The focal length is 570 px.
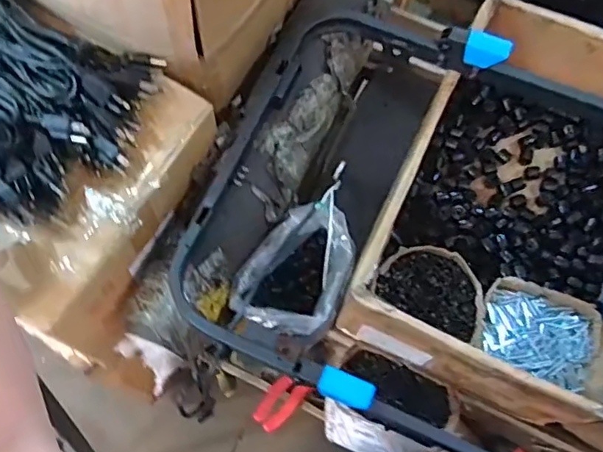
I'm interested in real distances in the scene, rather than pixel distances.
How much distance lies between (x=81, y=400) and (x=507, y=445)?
1067 millimetres

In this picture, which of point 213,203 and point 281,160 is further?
point 281,160

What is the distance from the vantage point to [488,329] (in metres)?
0.81

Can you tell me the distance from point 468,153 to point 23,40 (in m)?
0.69

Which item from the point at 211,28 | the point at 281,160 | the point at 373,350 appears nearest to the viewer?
the point at 211,28

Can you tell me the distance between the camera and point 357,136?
107.4cm

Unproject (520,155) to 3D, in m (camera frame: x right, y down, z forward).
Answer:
(0.356, -0.112, 0.989)

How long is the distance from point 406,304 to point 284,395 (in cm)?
22.9

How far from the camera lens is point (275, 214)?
0.78m

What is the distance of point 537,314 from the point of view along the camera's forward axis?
83.8 centimetres

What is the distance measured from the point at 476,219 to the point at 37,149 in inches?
25.73

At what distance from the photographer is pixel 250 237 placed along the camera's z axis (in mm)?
763

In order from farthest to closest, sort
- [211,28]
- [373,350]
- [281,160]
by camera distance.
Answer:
[373,350], [281,160], [211,28]

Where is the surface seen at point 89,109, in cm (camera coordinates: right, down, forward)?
(-24.9, -13.4, 65.5)

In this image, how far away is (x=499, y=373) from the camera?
0.70 m

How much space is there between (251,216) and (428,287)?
27.9 cm

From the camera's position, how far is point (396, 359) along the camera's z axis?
83.4cm

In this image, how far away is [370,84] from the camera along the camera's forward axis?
1.08 metres

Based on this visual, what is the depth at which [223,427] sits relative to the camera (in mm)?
1530

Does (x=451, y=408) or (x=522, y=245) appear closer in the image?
(x=451, y=408)

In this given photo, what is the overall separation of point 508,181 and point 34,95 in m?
0.73

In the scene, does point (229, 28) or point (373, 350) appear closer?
point (229, 28)

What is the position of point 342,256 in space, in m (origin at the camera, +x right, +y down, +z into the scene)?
(0.052, 0.044, 0.772)
